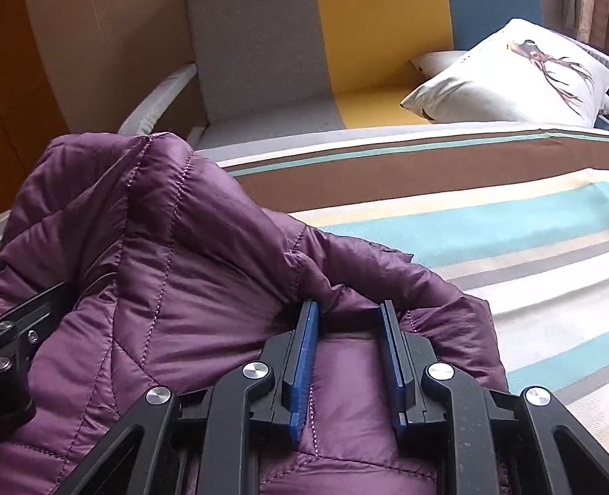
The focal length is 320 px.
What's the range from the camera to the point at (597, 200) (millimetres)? 160 mm
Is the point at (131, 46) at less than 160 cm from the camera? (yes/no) Yes
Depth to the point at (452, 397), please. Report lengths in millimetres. 65 mm
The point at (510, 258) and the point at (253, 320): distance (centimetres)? 14 cm
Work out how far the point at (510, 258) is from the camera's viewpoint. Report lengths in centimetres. 15 cm
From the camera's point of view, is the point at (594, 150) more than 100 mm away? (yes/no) Yes
